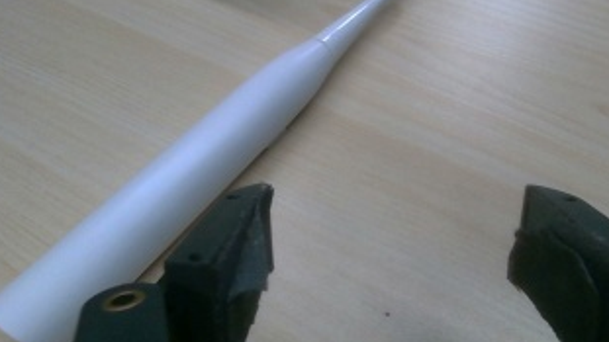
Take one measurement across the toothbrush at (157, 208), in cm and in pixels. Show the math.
Real span ≈ 17.8 cm
Edge pixels: (12, 335), (360, 34)
Span in pixels = √((360 - 12)² + (335 - 34)²) = 460 px
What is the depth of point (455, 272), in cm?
15.4
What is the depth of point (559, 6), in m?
0.235
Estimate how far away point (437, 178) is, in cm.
17.5
